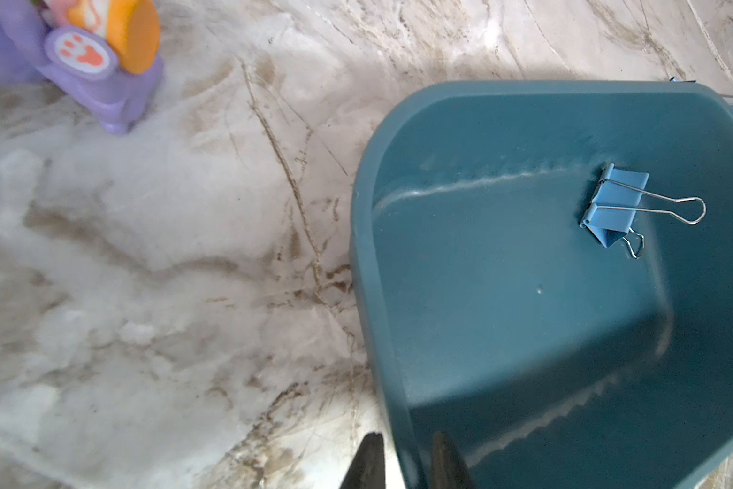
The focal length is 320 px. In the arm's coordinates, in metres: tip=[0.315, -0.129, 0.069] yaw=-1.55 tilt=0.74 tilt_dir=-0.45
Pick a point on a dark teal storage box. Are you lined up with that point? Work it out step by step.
Dark teal storage box: at (597, 369)
Spot straight below the gripper: (410, 445)
Gap right in the image ≈ 0.149 m
Gap up in the image ≈ 0.008 m
Image right, in the arm's axes = (cos(yaw), sin(yaw)) = (cos(-1.55), sin(-1.55)) = (0.021, -1.000)
Image up, in the arm's axes = (-sin(yaw), cos(yaw)) = (1.000, 0.021)
Move = gap right * image right + gap up * image up = 0.149 * (0.021, -1.000) + 0.008 * (1.000, 0.021) = (0.011, -0.149) m
Target = tip + move = (0.315, -0.129) + (0.011, -0.149) = (0.326, -0.278) m
Distance to move = sqrt(0.011^2 + (-0.149)^2) = 0.149 m
Lined up (within 0.02 m)? 0.149 >= 0.02, so no
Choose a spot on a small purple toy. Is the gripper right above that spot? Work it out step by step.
Small purple toy: at (87, 62)
Spot straight below the gripper: (410, 445)
Gap right in the image ≈ -0.096 m
Gap up in the image ≈ 0.106 m
Image right, in the arm's axes = (cos(yaw), sin(yaw)) = (cos(-1.55), sin(-1.55)) = (0.021, -1.000)
Image up, in the arm's axes = (-sin(yaw), cos(yaw)) = (1.000, 0.021)
Move = gap right * image right + gap up * image up = -0.096 * (0.021, -1.000) + 0.106 * (1.000, 0.021) = (0.104, 0.098) m
Target = tip + move = (0.315, -0.129) + (0.104, 0.098) = (0.419, -0.031) m
Distance to move = sqrt(0.104^2 + 0.098^2) = 0.143 m
Lined up (within 0.02 m)? 0.143 >= 0.02, so no
